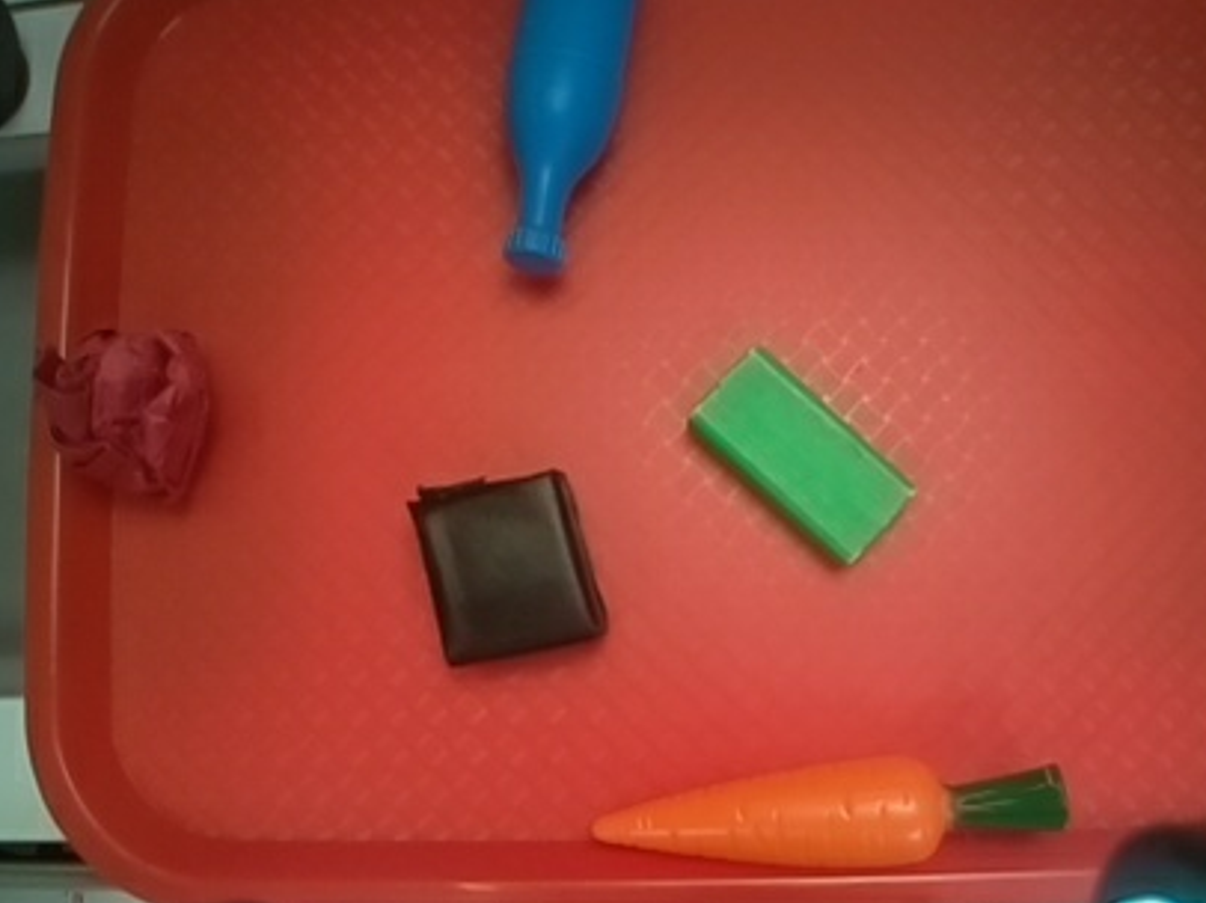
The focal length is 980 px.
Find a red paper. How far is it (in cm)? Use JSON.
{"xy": [132, 408], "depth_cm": 25.7}
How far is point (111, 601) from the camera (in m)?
0.28
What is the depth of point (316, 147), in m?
0.29
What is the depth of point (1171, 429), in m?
0.28
